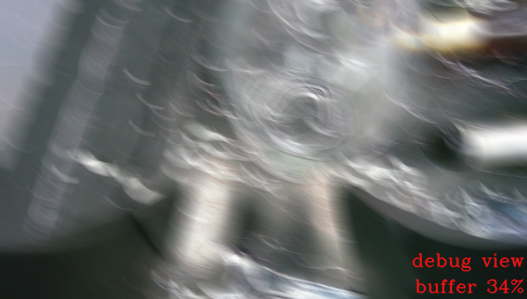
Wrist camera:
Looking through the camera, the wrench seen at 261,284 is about 8.9 inches away.
